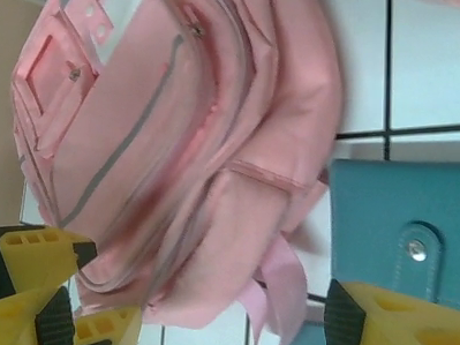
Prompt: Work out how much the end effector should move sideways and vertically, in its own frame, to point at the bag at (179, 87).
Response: Left: 0.9 cm; down: 3.6 cm.

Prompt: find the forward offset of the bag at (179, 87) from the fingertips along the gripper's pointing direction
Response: 23.3 cm.

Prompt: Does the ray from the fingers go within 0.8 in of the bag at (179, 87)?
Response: No.

